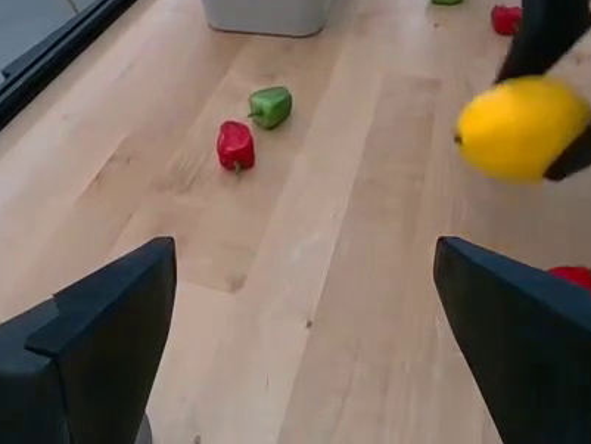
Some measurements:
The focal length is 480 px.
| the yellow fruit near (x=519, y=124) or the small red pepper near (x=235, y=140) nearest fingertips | the yellow fruit |
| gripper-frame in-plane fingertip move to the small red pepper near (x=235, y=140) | left: 1.3 in; down: 1.4 in |
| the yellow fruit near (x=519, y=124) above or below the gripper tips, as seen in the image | above |
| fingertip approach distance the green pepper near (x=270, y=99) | 11.2 in |
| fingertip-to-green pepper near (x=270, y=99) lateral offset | left: 0.2 in |
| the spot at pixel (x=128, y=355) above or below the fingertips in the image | below |
